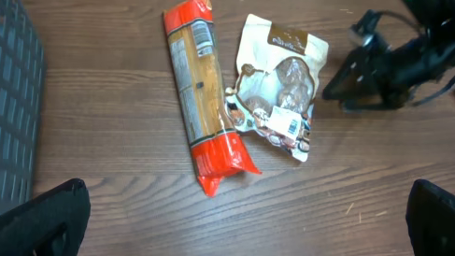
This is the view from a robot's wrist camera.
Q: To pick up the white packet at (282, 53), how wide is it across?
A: 125 mm
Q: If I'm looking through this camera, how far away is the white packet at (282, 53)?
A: 503 mm
